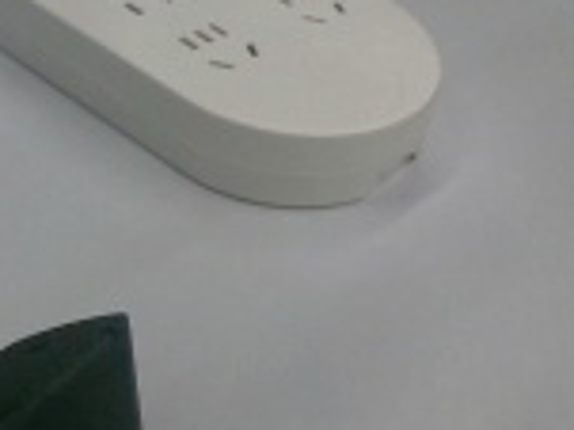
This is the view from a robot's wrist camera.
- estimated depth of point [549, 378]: 9.0 in.
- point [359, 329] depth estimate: 9.3 in.
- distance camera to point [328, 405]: 8.6 in.
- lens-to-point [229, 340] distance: 9.1 in.
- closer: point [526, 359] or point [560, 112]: Point [526, 359].
